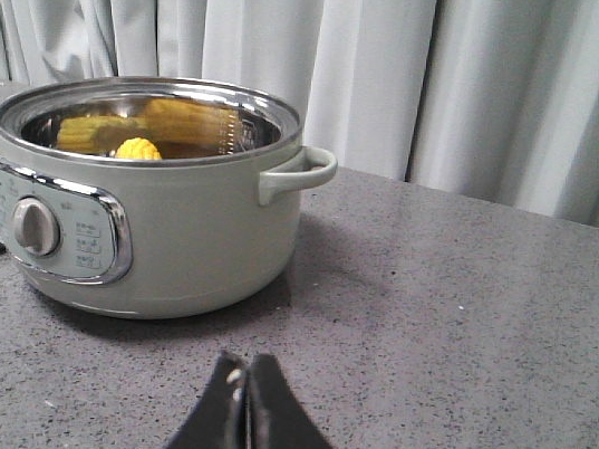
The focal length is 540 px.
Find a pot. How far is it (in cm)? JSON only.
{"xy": [183, 233], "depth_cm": 35.7}
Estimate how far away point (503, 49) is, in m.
0.59
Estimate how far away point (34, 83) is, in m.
0.97
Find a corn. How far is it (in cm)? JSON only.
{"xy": [136, 147], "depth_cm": 48.2}
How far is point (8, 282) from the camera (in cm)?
45.2
